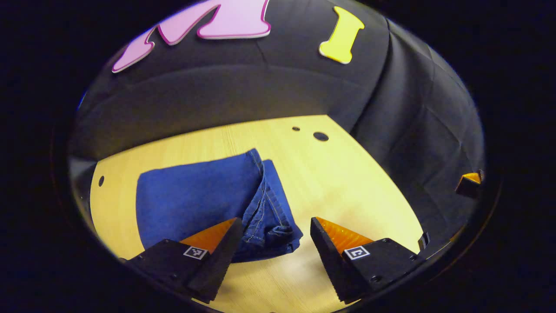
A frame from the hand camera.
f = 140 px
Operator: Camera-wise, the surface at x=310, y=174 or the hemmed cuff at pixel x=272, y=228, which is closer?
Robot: hemmed cuff at pixel x=272, y=228
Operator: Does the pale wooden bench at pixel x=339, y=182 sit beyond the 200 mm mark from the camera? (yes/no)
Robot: yes
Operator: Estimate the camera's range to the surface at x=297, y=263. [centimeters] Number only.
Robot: 16.4
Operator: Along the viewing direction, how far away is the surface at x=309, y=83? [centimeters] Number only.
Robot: 33.9
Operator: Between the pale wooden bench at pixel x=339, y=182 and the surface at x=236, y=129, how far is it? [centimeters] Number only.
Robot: 31.9
